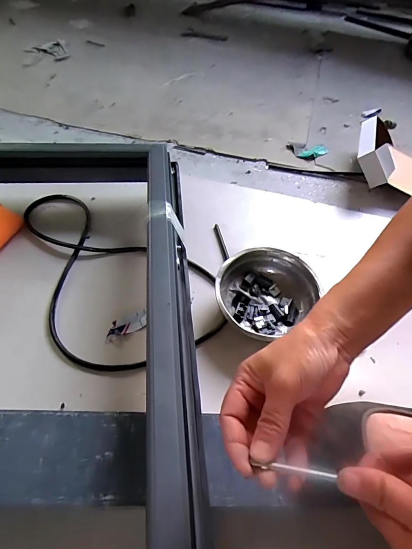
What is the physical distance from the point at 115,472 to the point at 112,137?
33.84 inches

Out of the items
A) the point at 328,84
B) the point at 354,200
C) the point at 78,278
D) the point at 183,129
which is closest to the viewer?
the point at 78,278

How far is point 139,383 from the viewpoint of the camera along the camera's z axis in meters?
0.52

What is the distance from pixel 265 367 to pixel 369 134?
786 millimetres

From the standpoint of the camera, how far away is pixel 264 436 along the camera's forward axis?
0.25m

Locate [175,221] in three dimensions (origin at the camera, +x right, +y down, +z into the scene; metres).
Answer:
(-0.054, -0.093, 0.588)

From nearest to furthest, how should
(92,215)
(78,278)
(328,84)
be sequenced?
1. (78,278)
2. (92,215)
3. (328,84)

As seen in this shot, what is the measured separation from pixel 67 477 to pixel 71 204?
0.55m

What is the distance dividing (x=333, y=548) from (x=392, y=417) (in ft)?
0.56

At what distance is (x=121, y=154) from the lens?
68.4 centimetres

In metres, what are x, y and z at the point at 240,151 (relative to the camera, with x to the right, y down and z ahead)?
(0.097, -0.348, 0.943)

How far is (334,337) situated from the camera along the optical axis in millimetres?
278

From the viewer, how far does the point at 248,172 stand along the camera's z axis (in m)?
0.89

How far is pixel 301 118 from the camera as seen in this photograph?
1.08 meters

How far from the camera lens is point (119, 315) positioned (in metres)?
0.58

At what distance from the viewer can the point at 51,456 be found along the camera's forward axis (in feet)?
1.30

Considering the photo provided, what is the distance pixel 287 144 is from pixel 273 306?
572mm

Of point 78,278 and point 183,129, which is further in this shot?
point 183,129

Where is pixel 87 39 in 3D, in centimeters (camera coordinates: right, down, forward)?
(-47.4, -94.4, 134.1)

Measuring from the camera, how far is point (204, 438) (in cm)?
41.6

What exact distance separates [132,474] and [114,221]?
1.644 feet

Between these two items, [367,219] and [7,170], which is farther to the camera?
[367,219]

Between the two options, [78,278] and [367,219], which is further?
[367,219]
